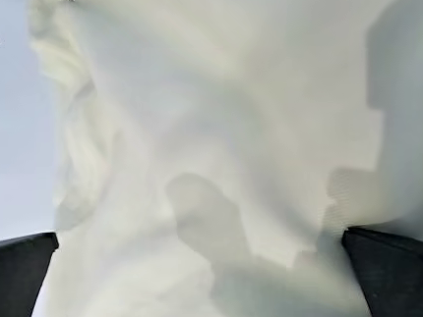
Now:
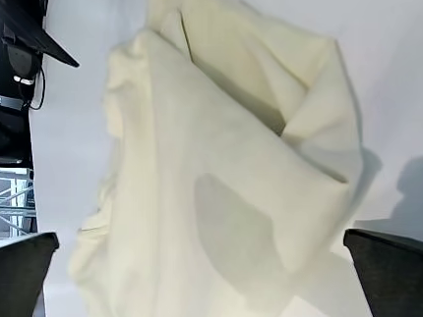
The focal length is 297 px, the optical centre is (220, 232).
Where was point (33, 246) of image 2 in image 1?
on the gripper
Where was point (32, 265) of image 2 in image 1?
on the gripper
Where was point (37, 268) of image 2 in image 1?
on the gripper
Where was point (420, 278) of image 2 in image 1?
on the gripper
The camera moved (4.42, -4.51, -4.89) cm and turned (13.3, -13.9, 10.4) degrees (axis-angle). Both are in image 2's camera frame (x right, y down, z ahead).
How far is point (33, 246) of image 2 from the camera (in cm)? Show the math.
In image 1: it moves with the camera, so can't triangulate
Estimated depth ~ 8.7 cm
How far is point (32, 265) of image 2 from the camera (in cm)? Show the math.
In image 1: it moves with the camera, so can't triangulate
Estimated depth ~ 8.6 cm
